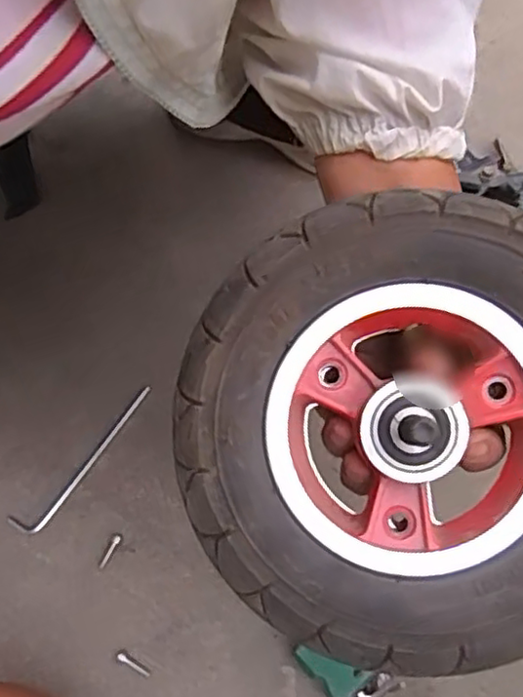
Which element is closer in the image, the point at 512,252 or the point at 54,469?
the point at 512,252

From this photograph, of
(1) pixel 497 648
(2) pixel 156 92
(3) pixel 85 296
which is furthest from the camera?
(3) pixel 85 296

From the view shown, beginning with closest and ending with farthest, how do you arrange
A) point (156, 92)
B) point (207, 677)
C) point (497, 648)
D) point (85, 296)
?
1. point (497, 648)
2. point (156, 92)
3. point (207, 677)
4. point (85, 296)

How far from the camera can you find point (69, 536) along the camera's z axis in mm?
505

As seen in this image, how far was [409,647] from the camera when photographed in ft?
0.74

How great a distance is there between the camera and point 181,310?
0.60 m

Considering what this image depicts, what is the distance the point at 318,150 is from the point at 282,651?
0.35 m

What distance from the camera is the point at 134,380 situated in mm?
565

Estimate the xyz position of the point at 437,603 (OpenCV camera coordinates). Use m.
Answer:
(0.063, 0.092, 0.230)

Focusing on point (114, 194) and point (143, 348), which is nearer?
point (143, 348)

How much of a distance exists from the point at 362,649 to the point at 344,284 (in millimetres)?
133

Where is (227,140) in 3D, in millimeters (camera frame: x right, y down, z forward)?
(-35, -210, 680)

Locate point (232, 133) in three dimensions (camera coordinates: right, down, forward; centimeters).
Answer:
(-3.0, -21.7, 67.8)

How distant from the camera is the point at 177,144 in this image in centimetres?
67.6

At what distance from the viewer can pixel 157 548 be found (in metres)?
0.50

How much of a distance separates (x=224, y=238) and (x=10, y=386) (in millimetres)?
243

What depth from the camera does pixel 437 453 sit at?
0.755ft

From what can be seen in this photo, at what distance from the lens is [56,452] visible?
21.02 inches

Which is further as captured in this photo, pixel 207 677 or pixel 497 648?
pixel 207 677

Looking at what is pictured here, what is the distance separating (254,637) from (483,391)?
0.32 meters

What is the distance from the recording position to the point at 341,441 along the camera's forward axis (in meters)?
0.26

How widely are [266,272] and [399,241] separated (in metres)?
0.05

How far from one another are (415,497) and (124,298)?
41.0 cm
